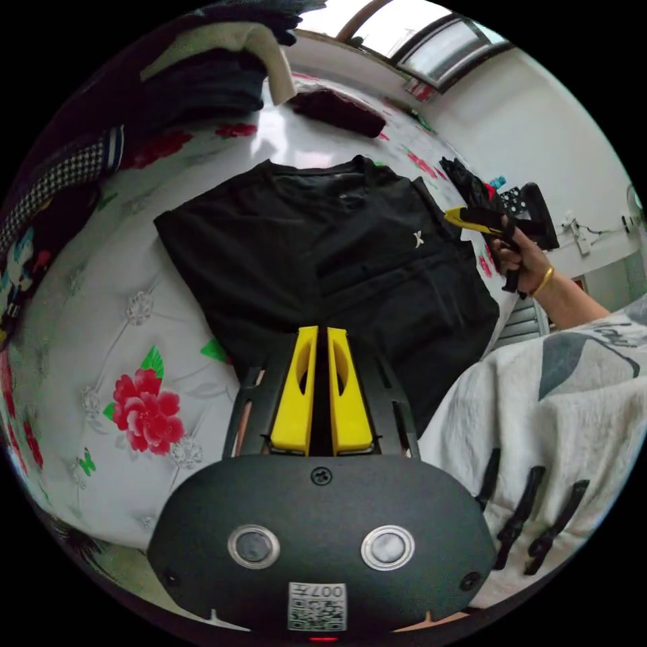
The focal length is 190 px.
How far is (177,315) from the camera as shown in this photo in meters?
0.170

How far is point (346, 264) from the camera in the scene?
0.256 metres

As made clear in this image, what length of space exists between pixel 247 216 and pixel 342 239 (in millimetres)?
135

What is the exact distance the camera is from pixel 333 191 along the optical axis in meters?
0.276

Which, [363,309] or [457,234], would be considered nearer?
[363,309]

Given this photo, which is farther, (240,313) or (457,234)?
(457,234)

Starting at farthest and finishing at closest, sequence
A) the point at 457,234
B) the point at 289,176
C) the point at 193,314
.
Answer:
the point at 457,234
the point at 289,176
the point at 193,314

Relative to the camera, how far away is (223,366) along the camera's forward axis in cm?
18.1

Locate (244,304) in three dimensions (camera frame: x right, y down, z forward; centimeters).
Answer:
(-8.4, -2.7, 18.5)

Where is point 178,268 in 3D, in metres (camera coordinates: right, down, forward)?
(-0.173, -0.072, 0.175)

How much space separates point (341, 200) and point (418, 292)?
0.202 metres

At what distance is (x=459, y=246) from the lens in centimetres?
39.5

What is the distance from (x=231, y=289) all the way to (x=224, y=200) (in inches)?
5.57

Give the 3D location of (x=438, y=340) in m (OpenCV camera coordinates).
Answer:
(0.194, 0.017, 0.294)

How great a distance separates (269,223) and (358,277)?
0.141 metres

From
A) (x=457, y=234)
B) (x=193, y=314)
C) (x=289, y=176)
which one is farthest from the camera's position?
(x=457, y=234)

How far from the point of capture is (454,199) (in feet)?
1.878

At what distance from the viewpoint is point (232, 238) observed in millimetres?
197

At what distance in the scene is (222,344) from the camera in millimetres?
180

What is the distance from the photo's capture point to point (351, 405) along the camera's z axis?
0.074 metres

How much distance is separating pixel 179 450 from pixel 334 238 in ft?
1.072

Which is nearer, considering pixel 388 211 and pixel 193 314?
pixel 193 314

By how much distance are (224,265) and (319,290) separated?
0.388ft
